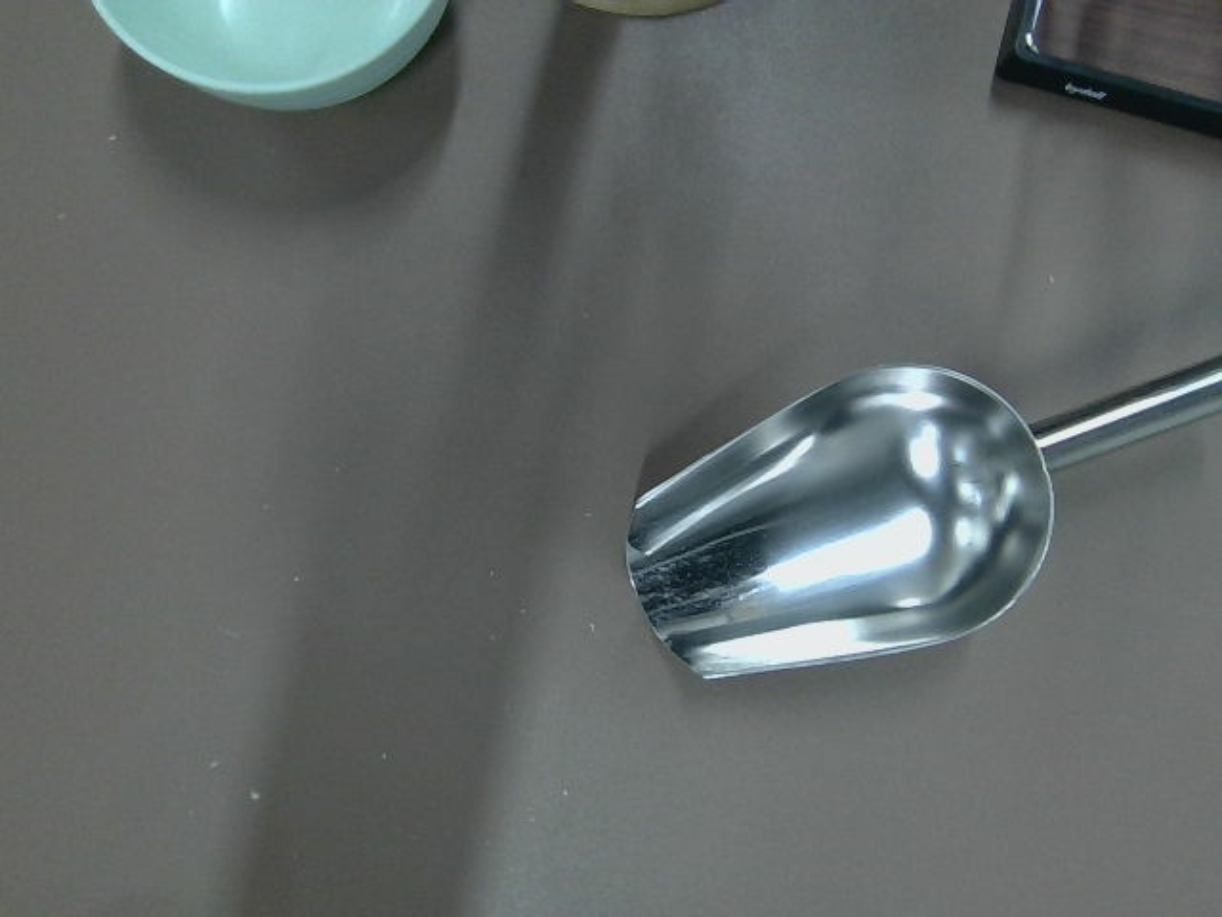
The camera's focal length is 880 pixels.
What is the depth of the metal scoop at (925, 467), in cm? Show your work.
Real span ≈ 9.8 cm
Endpoints: (911, 367), (950, 638)
Span in pixels = √((950 − 911)² + (638 − 367)²) = 274 px
Depth = focal length × real span ÷ span in pixels = 880 × 9.8 ÷ 274 = 31.5 cm
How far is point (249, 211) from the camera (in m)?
0.347
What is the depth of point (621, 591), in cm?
34.0
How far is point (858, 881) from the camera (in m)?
0.333
